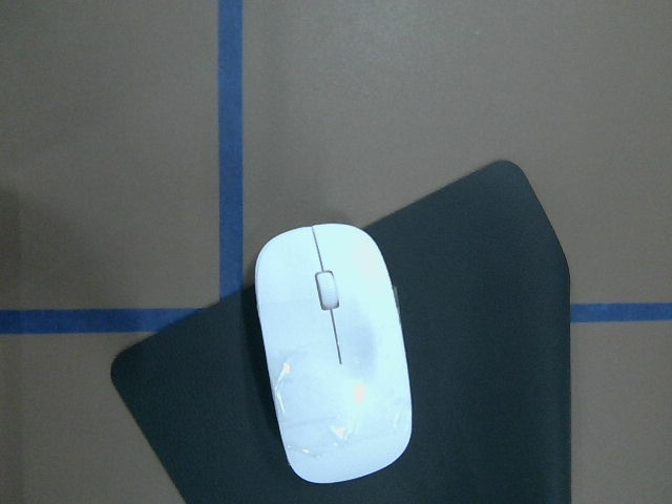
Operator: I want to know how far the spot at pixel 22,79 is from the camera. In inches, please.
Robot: Depth: 7.3 inches.
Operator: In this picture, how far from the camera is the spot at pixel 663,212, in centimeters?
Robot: Estimated at 25.8 centimeters.
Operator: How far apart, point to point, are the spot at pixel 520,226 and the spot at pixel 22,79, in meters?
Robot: About 0.220 meters, straight-line.
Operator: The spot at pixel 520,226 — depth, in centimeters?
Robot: About 23.4 centimeters.
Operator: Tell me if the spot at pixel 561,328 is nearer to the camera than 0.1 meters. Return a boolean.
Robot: false
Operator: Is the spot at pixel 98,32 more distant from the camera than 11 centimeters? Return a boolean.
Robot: true
